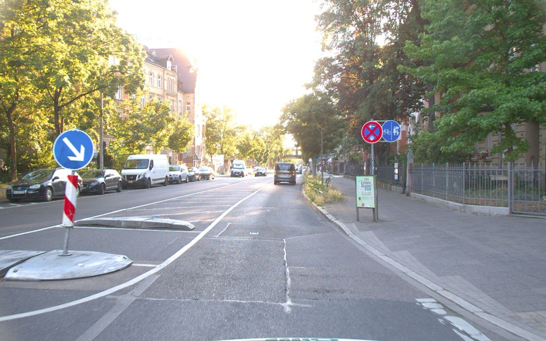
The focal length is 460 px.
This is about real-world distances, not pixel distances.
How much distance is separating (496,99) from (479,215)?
398cm

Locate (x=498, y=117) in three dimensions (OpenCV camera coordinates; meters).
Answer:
(6.94, -1.50, 14.45)

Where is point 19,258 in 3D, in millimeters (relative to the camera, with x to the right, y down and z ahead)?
(-4577, 1539, 8149)

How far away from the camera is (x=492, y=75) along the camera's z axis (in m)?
17.3

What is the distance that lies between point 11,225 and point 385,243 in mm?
10256

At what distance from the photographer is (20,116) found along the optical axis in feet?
102

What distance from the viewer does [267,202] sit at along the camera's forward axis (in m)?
21.8

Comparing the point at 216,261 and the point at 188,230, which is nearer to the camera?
the point at 216,261

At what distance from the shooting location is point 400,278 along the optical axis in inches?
277

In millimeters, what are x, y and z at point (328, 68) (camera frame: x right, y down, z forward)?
(3165, -5861, 28571)

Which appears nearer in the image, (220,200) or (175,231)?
(175,231)

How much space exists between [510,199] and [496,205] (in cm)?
203

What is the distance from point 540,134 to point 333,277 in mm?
17969

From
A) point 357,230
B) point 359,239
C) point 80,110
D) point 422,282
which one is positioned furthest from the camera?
point 80,110

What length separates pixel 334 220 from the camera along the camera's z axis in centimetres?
1430

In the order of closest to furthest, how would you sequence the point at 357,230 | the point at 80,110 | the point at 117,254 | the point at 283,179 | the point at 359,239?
the point at 117,254, the point at 359,239, the point at 357,230, the point at 80,110, the point at 283,179

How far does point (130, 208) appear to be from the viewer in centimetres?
1747

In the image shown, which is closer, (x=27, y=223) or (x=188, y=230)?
(x=188, y=230)

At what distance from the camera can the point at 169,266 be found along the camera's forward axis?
295 inches

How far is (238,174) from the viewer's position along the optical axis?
72813 mm

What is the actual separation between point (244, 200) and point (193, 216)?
7.58m

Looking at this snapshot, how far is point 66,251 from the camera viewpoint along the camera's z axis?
28.6 ft

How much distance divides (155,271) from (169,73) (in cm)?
6936
